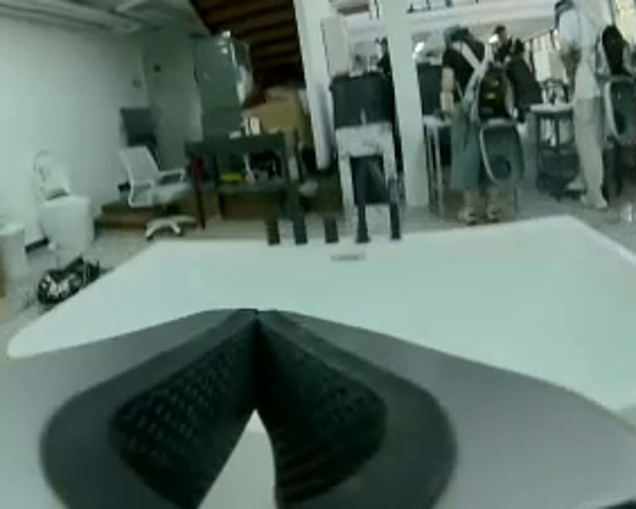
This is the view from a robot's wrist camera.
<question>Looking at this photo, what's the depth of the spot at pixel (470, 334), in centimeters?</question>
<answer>73.5 cm.</answer>
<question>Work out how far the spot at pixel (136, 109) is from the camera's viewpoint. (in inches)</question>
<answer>155.9 in.</answer>
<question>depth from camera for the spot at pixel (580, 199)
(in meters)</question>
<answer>2.732 m.</answer>
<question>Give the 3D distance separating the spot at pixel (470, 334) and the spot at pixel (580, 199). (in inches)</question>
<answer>113.9 in.</answer>
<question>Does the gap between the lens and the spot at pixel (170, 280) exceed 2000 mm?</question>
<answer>No.</answer>
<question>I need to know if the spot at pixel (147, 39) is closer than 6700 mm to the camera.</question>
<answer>Yes.</answer>
